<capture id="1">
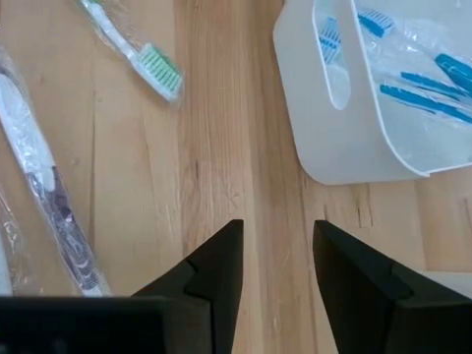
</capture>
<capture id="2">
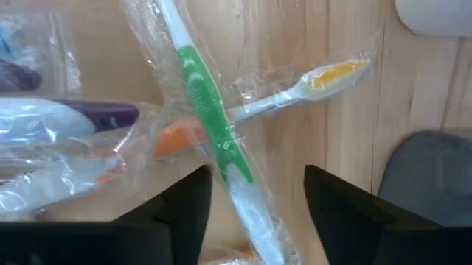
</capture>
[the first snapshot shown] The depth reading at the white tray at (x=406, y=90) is 20.2 centimetres.
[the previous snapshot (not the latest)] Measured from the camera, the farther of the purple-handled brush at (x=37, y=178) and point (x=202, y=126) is point (x=202, y=126).
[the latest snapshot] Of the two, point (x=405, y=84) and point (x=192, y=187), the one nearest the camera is point (x=192, y=187).
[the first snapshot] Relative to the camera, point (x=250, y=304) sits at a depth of 18.2 centimetres.
